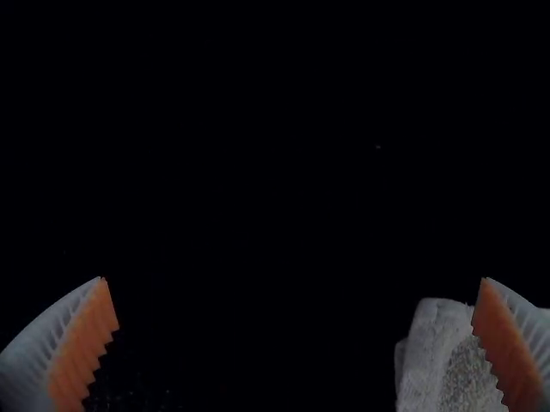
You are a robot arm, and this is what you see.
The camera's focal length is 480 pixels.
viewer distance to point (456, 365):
19 cm
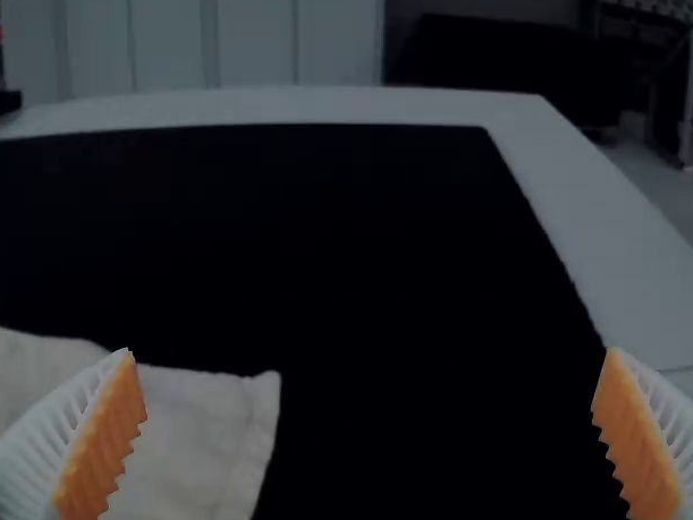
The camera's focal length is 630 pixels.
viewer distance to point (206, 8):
311 cm
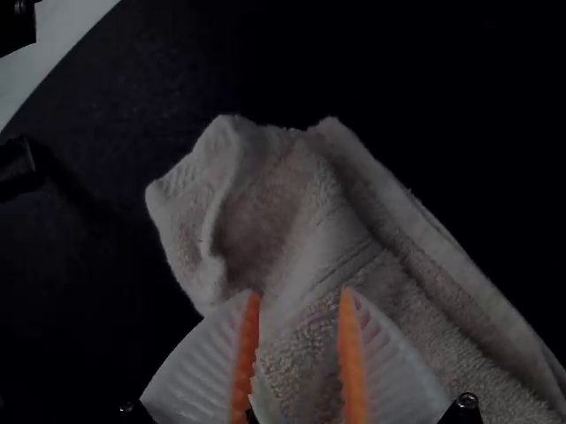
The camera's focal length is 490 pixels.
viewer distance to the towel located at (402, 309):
14 cm
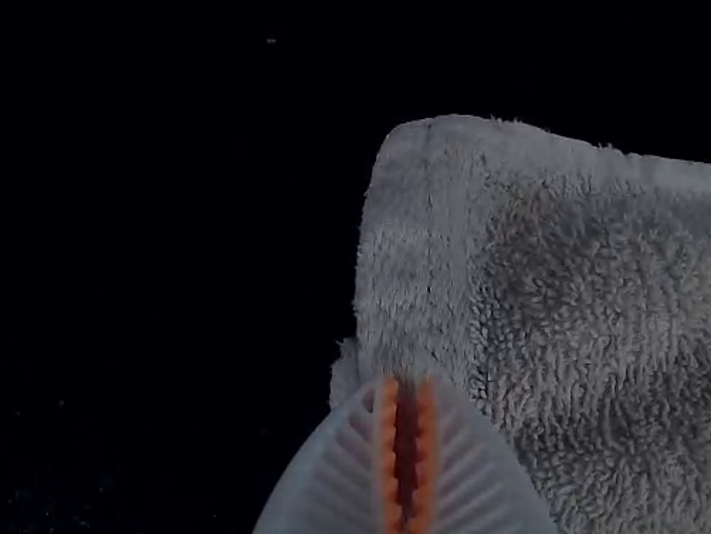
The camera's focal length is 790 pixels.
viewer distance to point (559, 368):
15 cm
